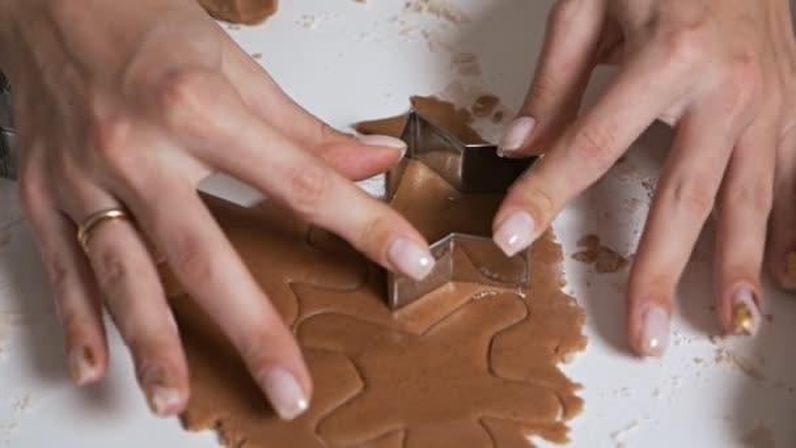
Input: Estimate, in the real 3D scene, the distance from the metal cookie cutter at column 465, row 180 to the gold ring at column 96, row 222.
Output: 5.6 in
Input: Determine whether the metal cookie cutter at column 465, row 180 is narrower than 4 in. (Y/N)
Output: Y
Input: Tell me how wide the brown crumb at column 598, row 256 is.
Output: 0.4 in
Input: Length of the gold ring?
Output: 0.7 in
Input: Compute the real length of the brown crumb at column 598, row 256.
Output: 0.7 in
